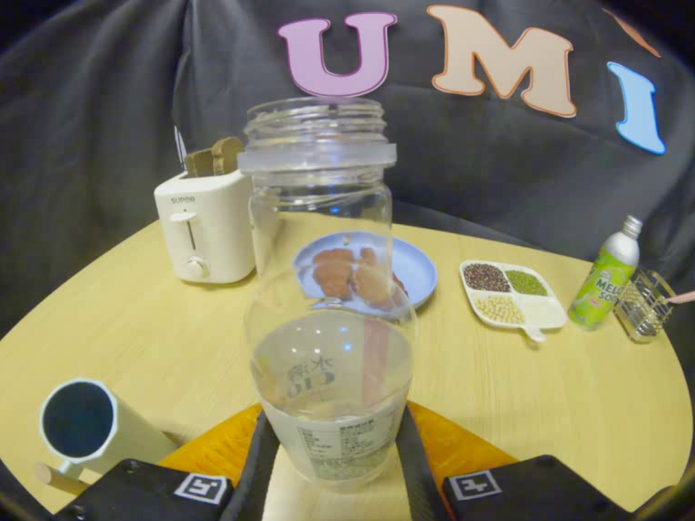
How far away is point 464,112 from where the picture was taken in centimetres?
54.9

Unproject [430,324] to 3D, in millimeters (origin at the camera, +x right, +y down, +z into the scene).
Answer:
(102, 89, 350)

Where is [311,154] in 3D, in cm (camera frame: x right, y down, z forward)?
(-0.9, -3.0, 6.9)

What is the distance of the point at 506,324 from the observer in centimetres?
33.0

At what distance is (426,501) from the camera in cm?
5.8

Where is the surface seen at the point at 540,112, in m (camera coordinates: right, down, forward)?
(0.417, -0.383, 0.470)

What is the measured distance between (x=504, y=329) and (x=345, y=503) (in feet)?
0.970

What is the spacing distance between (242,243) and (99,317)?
278 millimetres

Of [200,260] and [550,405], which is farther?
[200,260]

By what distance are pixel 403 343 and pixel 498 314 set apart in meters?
0.313

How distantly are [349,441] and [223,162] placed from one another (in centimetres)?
44.4

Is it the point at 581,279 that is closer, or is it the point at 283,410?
the point at 283,410

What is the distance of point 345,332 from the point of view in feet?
0.271

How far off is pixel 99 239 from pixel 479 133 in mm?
1029

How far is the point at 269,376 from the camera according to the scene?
0.277 feet

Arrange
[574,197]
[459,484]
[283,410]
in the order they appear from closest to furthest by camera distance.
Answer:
[459,484]
[283,410]
[574,197]

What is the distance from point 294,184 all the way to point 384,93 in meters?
0.668

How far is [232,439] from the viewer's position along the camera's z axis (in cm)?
9.5

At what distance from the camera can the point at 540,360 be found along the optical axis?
0.292 meters

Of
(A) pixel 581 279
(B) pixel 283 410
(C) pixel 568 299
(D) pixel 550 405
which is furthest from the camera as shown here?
(A) pixel 581 279

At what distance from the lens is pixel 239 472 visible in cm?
7.2

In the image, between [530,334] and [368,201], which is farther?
[530,334]

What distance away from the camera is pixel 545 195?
57.8cm
